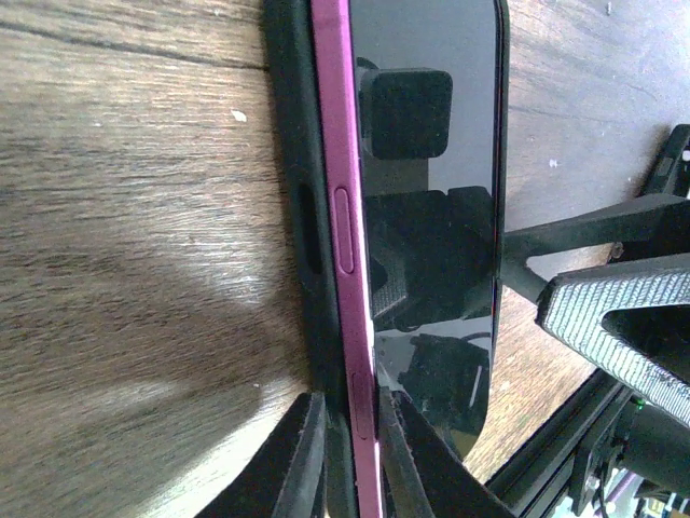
Where along the depth axis is the point at (148, 355), counting from the camera?

Roughly 3.1 inches from the viewpoint.

How far into the scene is the point at (195, 391), counting from the camera?

It's roughly 3.4 inches from the lens.

depth from camera for the point at (426, 93)

Around 3.9 inches.

